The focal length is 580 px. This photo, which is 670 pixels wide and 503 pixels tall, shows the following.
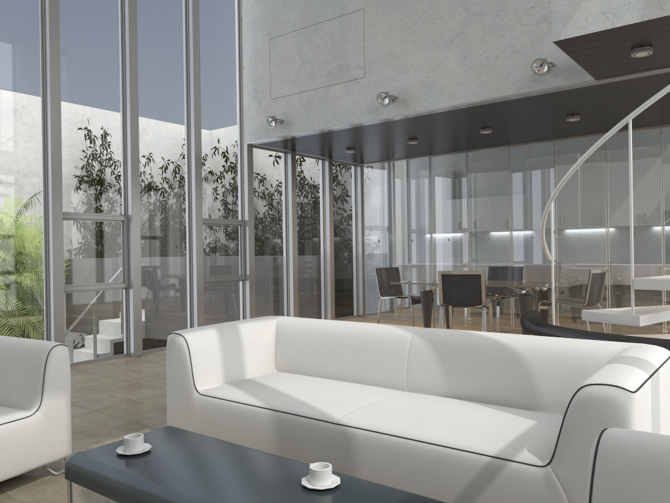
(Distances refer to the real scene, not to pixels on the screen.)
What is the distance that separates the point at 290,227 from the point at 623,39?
18.0 feet

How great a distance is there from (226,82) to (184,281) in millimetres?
2791

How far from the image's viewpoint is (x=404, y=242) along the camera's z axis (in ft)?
31.9

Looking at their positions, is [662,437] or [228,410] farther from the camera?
[228,410]

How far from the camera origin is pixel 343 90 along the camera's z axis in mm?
7046

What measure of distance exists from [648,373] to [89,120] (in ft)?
19.6

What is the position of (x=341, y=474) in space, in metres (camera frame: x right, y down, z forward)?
(0.02, 0.78, 2.04)

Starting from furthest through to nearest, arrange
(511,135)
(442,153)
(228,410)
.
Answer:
(442,153) > (511,135) > (228,410)

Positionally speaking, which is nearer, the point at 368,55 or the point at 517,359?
the point at 517,359

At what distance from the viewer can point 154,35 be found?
7026 mm

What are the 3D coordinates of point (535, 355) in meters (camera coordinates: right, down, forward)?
(1.00, 0.52, 2.88)

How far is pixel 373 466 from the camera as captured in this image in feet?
8.52

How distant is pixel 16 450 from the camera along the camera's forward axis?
2860mm

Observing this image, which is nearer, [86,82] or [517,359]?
[517,359]

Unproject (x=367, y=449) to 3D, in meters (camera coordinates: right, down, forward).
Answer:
(0.15, 0.89, 2.62)

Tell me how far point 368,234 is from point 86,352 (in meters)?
5.29

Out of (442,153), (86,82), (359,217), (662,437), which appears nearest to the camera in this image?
(662,437)

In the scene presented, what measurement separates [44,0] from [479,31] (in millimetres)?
4481

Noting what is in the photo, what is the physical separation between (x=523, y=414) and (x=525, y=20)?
4.33 meters

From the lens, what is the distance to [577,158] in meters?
8.02

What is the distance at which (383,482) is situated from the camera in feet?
8.42

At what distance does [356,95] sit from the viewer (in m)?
6.93

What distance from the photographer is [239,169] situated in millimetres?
8100
